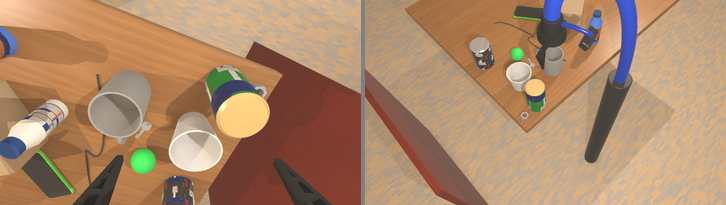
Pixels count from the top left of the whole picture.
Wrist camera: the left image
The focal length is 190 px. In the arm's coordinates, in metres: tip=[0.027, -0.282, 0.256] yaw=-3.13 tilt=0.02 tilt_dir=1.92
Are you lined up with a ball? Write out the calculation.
Ball: pixel (143, 161)
Going straight down, the gripper lands at: (187, 65)
Gap right in the image ≈ -0.080 m
Gap up in the image ≈ -0.181 m
Image right, in the arm's axes = (cos(yaw), sin(yaw)) = (cos(-3.13), sin(-3.13)) = (-1.000, -0.012)
Image up, in the arm's axes = (-sin(yaw), cos(yaw)) = (0.012, -1.000)
Move = gap right * image right + gap up * image up = -0.080 * (-1.000, -0.012) + (-0.181) * (0.012, -1.000) = (0.078, 0.182) m
Target = tip + move = (0.027, -0.282) + (0.078, 0.182) = (0.105, -0.100) m
Distance to move = sqrt(0.078^2 + 0.182^2) = 0.198 m
Lined up (within 0.02 m)? 0.198 >= 0.02, so no
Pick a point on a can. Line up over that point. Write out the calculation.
Can: pixel (236, 103)
Going straight down, the gripper lands at: (187, 65)
Gap right in the image ≈ 0.053 m
Gap up in the image ≈ -0.008 m
Image right, in the arm's axes = (cos(yaw), sin(yaw)) = (cos(-3.13), sin(-3.13)) = (-1.000, -0.012)
Image up, in the arm's axes = (-sin(yaw), cos(yaw)) = (0.012, -1.000)
Move = gap right * image right + gap up * image up = 0.053 * (-1.000, -0.012) + (-0.008) * (0.012, -1.000) = (-0.053, 0.007) m
Target = tip + move = (0.027, -0.282) + (-0.053, 0.007) = (-0.026, -0.275) m
Distance to move = sqrt((-0.053)^2 + 0.007^2) = 0.053 m
Lined up to begin with (within 0.02 m)? 0.053 >= 0.02, so no
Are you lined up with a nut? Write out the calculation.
Nut: pixel (262, 88)
Going straight down, the gripper lands at: (187, 65)
Gap right in the image ≈ 0.134 m
Gap up in the image ≈ -0.033 m
Image right, in the arm's axes = (cos(yaw), sin(yaw)) = (cos(-3.13), sin(-3.13)) = (-1.000, -0.012)
Image up, in the arm's axes = (-sin(yaw), cos(yaw)) = (0.012, -1.000)
Move = gap right * image right + gap up * image up = 0.134 * (-1.000, -0.012) + (-0.033) * (0.012, -1.000) = (-0.134, 0.031) m
Target = tip + move = (0.027, -0.282) + (-0.134, 0.031) = (-0.107, -0.251) m
Distance to move = sqrt((-0.134)^2 + 0.031^2) = 0.138 m
Lined up (within 0.02 m)? 0.138 >= 0.02, so no
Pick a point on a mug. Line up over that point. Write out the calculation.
Mug: pixel (119, 108)
Going straight down, the gripper lands at: (187, 65)
Gap right in the image ≈ -0.123 m
Gap up in the image ≈ -0.079 m
Image right, in the arm's axes = (cos(yaw), sin(yaw)) = (cos(-3.13), sin(-3.13)) = (-1.000, -0.012)
Image up, in the arm's axes = (-sin(yaw), cos(yaw)) = (0.012, -1.000)
Move = gap right * image right + gap up * image up = -0.123 * (-1.000, -0.012) + (-0.079) * (0.012, -1.000) = (0.122, 0.080) m
Target = tip + move = (0.027, -0.282) + (0.122, 0.080) = (0.149, -0.202) m
Distance to move = sqrt(0.122^2 + 0.080^2) = 0.146 m
Lined up to begin with (within 0.02 m)? 0.146 >= 0.02, so no
